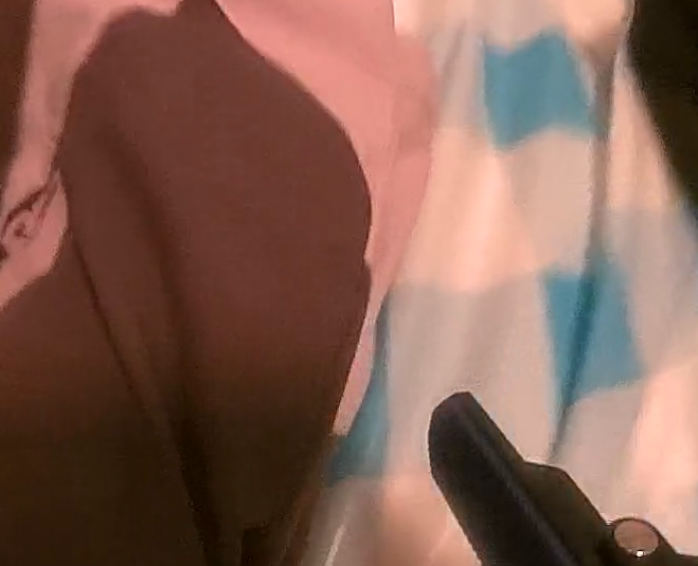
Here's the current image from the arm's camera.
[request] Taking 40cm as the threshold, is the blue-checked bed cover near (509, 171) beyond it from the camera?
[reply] No.
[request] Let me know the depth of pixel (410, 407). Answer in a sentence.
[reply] The camera is 18.8cm from pixel (410, 407).
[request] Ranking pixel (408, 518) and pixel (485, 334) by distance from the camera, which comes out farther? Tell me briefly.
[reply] Pixel (485, 334).
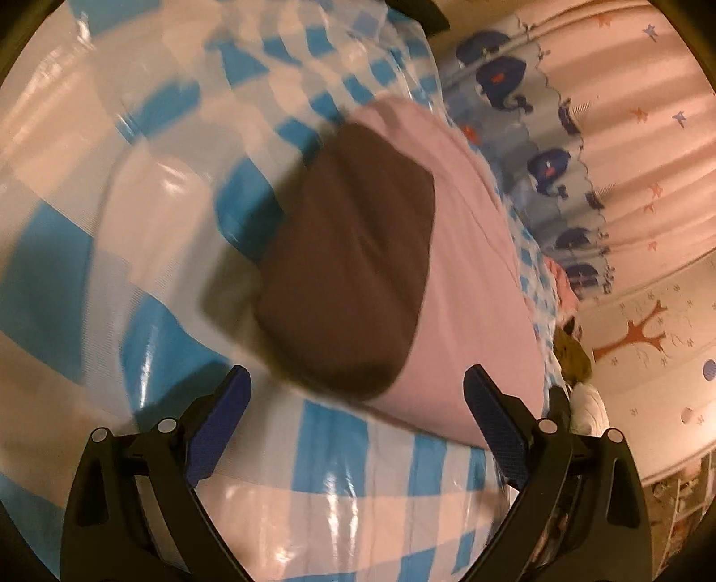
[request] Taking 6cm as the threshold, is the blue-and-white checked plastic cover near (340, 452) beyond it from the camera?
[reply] Yes.
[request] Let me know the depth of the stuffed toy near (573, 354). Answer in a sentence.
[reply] The camera is 119.4cm from the stuffed toy near (573, 354).
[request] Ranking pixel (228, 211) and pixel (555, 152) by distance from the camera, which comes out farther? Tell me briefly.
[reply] Pixel (555, 152).
